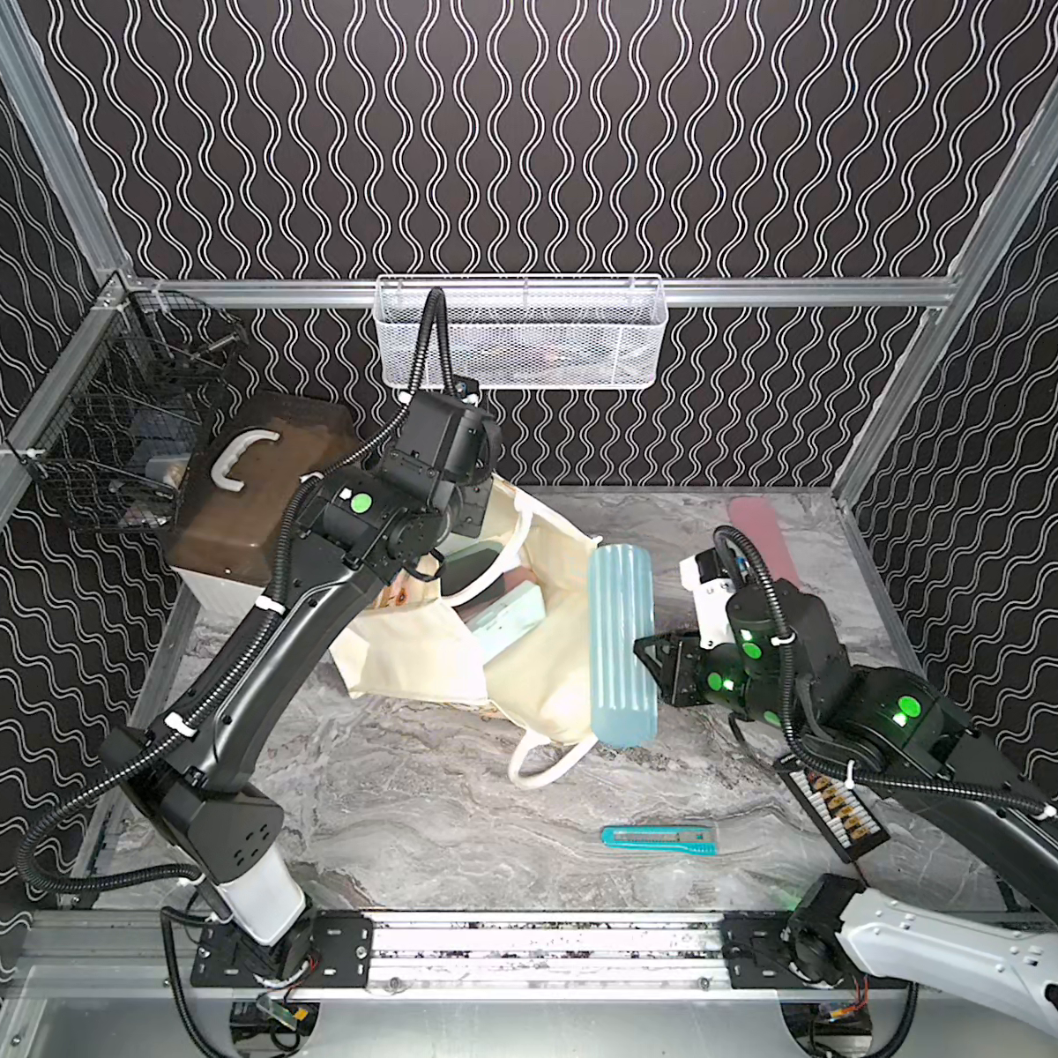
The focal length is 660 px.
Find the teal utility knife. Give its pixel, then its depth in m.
(689, 838), 0.834 m
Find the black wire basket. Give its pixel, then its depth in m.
(158, 361), 1.004 m
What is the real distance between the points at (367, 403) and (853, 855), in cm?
97.8
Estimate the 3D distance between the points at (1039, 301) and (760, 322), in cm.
33.5
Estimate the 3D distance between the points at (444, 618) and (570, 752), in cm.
31.3
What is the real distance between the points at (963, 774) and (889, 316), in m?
0.807
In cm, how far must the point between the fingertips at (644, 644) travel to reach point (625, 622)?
3.0
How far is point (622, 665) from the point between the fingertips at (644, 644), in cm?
3.3
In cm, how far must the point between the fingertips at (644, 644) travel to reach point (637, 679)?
3.8
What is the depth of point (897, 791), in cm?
46.1
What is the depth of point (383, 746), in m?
0.920
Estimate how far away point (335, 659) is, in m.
0.917
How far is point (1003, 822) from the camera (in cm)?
42.8
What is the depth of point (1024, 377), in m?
0.838
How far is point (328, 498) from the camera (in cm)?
48.0
